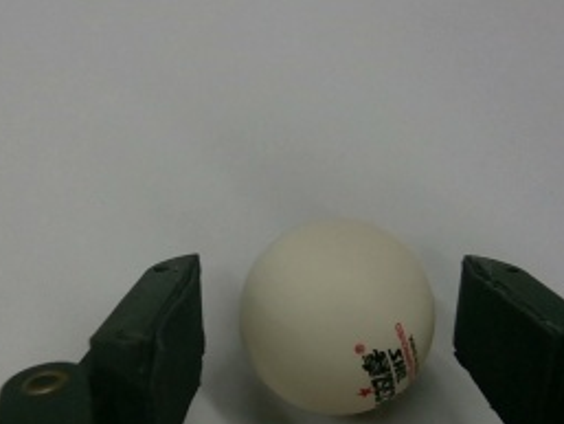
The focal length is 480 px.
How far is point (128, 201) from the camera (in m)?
0.13
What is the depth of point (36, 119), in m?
0.14
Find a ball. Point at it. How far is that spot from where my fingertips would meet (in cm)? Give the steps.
Where the fingertips would meet: pixel (328, 288), depth ≈ 11.2 cm
Ball: pixel (336, 317), depth ≈ 8.1 cm
Forward = object depth − fingertip depth = 8.1 − 11.2 = -3.1 cm
Right of the fingertips ≈ -0.1 cm
Down from the fingertips ≈ 0.3 cm
Distance = √(forward² + right² + down²) = √((-3.1)² + (-0.1)² + 0.3²) = 3.1 cm
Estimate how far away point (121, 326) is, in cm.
6.6
